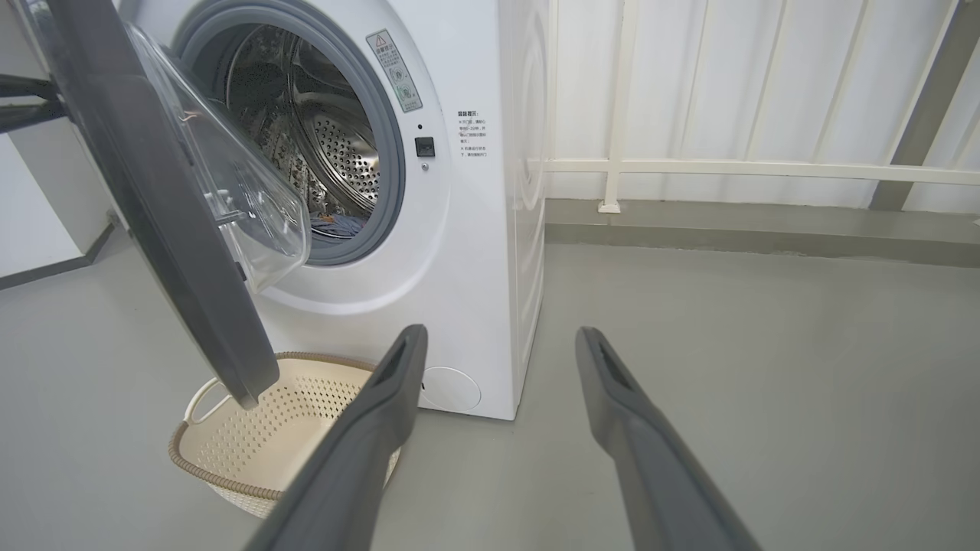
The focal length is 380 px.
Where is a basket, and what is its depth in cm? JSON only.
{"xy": [261, 436], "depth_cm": 58.6}
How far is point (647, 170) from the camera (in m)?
1.07
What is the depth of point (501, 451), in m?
0.56
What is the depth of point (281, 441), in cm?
60.4
